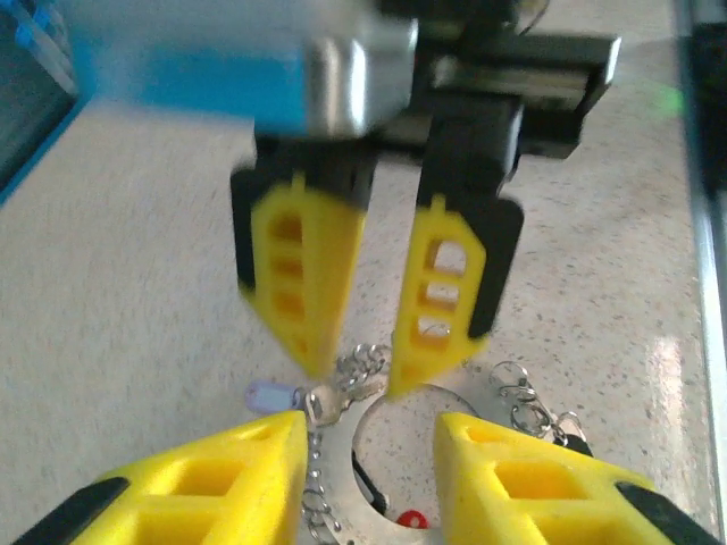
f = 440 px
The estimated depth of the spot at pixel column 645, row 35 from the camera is 43.7 cm.
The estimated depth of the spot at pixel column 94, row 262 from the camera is 43.7 cm.
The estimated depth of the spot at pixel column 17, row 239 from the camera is 48.5 cm.
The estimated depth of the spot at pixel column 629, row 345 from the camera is 28.7 cm.
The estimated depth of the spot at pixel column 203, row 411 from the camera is 32.8 cm.
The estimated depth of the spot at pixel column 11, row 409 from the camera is 36.7 cm.
